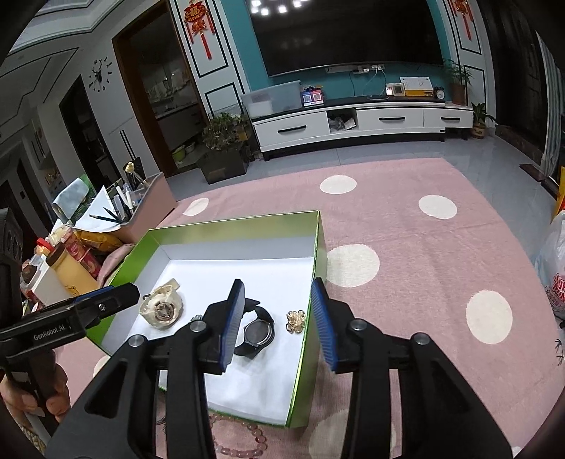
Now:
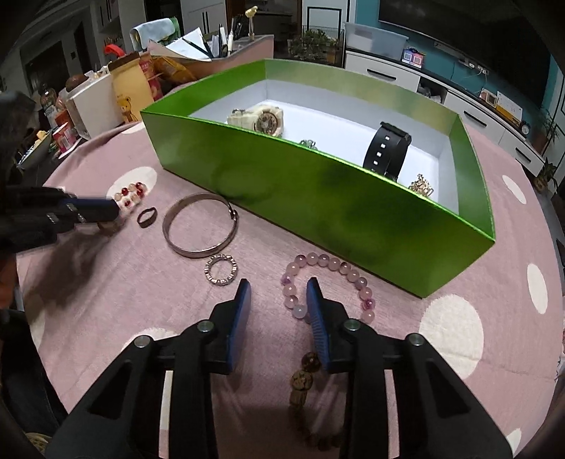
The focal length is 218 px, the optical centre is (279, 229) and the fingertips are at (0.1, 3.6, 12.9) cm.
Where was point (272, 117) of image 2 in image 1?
[166, 304]
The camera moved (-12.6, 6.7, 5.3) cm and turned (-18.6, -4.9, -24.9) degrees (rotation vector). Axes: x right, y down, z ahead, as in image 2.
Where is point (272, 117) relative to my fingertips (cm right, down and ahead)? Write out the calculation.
Same point in image 1: (166, 304)
Lens distortion: too large to triangulate
Depth ≈ 20.5 cm
Right of the camera ≈ -0.7 cm
Down from the camera ≈ -11.6 cm
From the fingertips = (right, down, depth) - fingertips = (-0.7, -11.6, 20.5) - (0.1, 3.6, 12.9) = (-0.8, -15.2, 7.6) cm
Is that point where the fingertips would close? no
